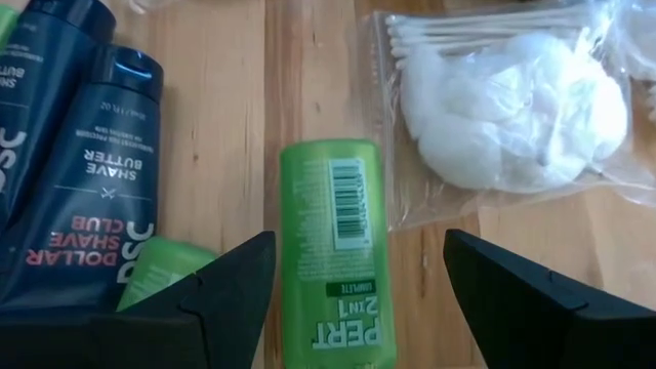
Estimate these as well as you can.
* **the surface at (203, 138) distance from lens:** 147mm
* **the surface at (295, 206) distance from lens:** 112mm
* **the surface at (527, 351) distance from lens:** 69mm
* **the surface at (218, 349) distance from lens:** 65mm
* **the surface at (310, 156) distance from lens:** 114mm
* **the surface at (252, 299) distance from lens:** 83mm
